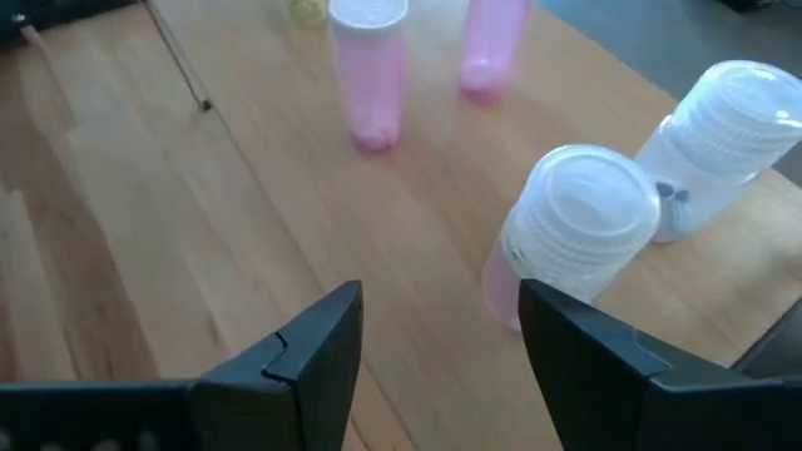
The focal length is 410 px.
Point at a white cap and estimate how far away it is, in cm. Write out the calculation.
Location: (736, 118)
Edges: (735, 60), (735, 173)
Size in the image = 173 - 60 = 113 px
Physical size ≈ 3.6 cm
Depth = focal length × physical size / size in the image = 410 × 3.6 / 113 = 13.1 cm
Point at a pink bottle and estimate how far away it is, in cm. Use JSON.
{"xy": [366, 20], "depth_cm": 12.9}
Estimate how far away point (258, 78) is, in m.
0.205
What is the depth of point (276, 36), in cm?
22.7
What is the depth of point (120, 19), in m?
0.463
